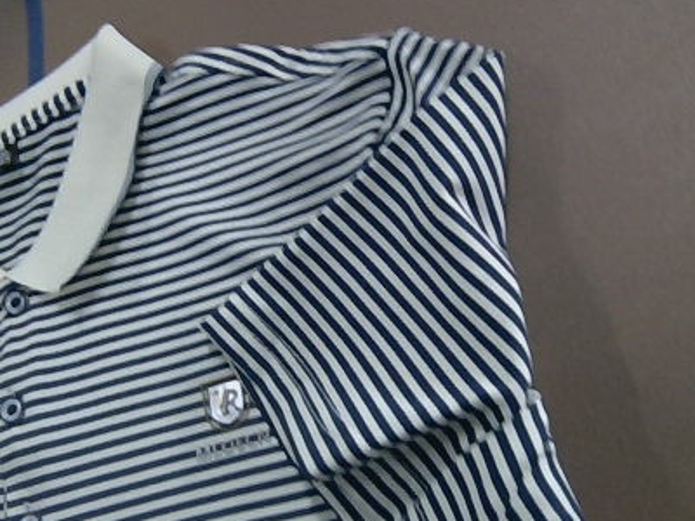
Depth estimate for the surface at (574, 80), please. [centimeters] I'd say 29.7 centimeters.
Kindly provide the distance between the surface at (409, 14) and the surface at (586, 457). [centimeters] About 19.0 centimeters.
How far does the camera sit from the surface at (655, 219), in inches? Depth: 10.6 inches.
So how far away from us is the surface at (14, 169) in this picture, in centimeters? Depth: 39.1 centimeters.
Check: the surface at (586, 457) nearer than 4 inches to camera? no
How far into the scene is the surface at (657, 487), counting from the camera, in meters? Around 0.242 meters.
